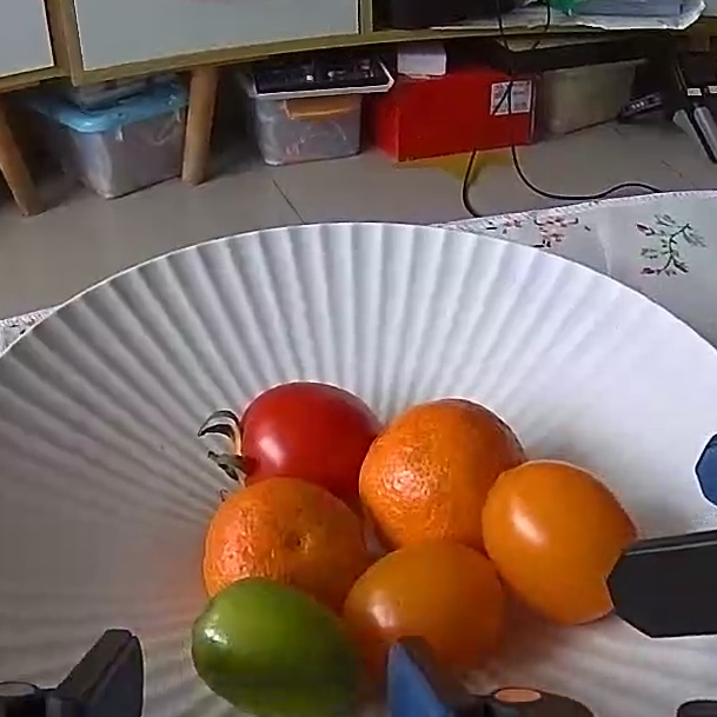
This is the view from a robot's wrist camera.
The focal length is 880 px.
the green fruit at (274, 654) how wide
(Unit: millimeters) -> 34 millimeters
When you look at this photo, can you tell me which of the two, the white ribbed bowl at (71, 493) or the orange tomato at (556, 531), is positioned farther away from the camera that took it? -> the white ribbed bowl
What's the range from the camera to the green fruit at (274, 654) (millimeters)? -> 165 millimeters
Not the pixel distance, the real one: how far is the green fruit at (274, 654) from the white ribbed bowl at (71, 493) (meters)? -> 0.081 meters
